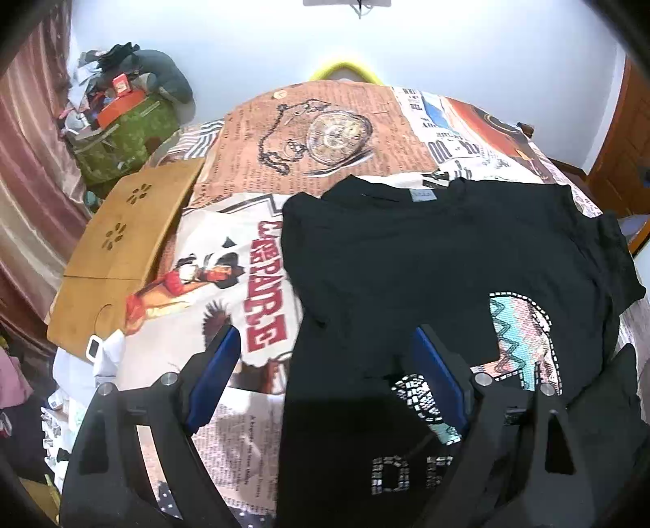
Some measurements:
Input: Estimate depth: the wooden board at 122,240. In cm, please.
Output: about 37.7 centimeters
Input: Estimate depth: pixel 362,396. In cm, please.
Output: about 14.2 centimeters
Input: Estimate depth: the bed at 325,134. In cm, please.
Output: about 42.8 centimeters
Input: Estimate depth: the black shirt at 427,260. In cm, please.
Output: about 20.2 centimeters
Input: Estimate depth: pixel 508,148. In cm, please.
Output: about 38.7 centimeters
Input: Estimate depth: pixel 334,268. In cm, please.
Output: about 20.9 centimeters
